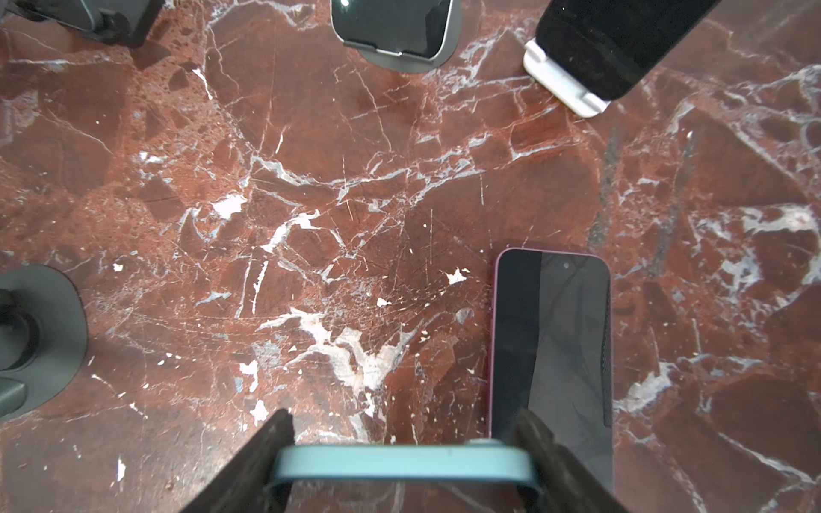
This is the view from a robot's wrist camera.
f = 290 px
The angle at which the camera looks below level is 79°.
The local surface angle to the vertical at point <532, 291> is 88°.
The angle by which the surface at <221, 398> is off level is 0°.
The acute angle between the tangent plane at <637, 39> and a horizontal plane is 67°.
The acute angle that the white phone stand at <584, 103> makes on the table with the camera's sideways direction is 42°.
